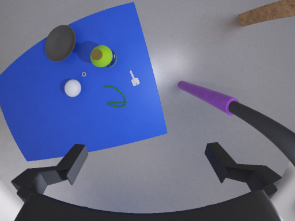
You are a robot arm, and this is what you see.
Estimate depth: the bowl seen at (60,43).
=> About 39.9 cm from the camera.
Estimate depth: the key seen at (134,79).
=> About 48.0 cm from the camera.
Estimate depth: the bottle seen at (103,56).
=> About 32.6 cm from the camera.
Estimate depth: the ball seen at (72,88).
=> About 40.9 cm from the camera.
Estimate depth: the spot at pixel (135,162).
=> About 150.5 cm from the camera.
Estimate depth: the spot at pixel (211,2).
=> About 97.9 cm from the camera.
